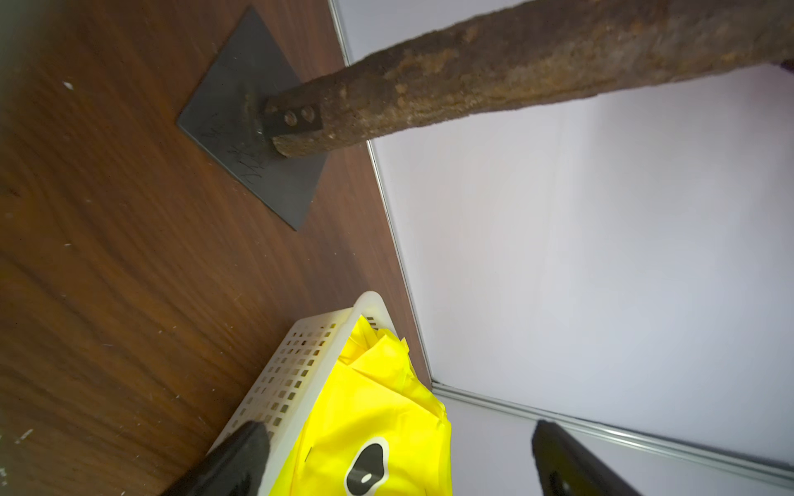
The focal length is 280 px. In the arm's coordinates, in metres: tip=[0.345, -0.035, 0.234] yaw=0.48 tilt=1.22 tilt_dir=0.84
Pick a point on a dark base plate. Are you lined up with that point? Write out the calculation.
Dark base plate: pixel (258, 142)
Spot straight below the gripper: (75, 335)
Error right in the picture ≈ 0.136 m
Error up in the picture ≈ 0.137 m
Picture right, in the arm's axes = (cos(yaw), sin(yaw)) = (cos(0.48), sin(0.48)) = (0.887, 0.462)
Picture up, in the arm's axes = (-sin(yaw), cos(yaw)) = (-0.462, 0.887)
Move = error right * picture right + error up * picture up = 0.136 * (0.887, 0.462) + 0.137 * (-0.462, 0.887) = (0.057, 0.184) m
Goal = tip + move = (0.345, -0.035) + (0.057, 0.184) = (0.402, 0.149) m
Length of the move = sqrt(0.057^2 + 0.184^2) = 0.193 m
Lined up (within 0.02 m)? 0.193 >= 0.02, so no
